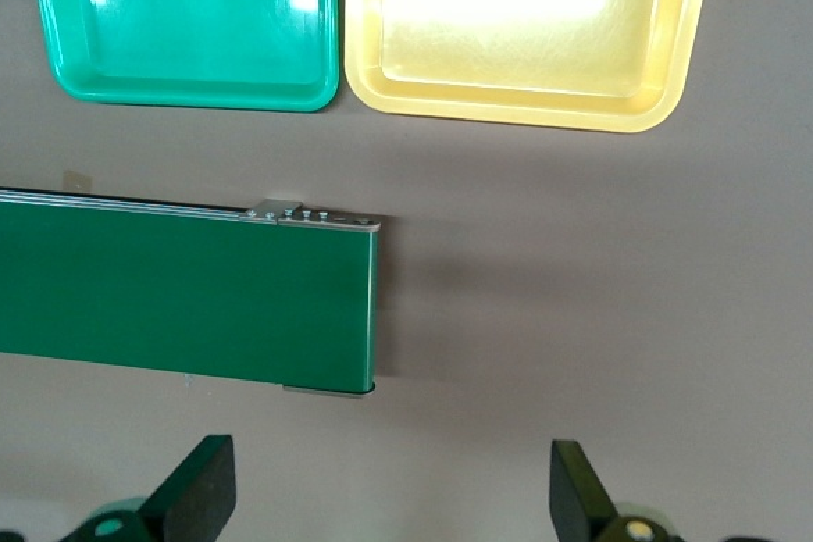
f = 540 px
Q1. For a grab at the centre of this view, which way should the robot correct to get the yellow tray @ 555,24, right or left?
A1. right

Q2. To spot the yellow tray @ 555,24 near the end of an edge-to-edge sweep of the photo, should the sweep begin at the left or right edge?
A2. left

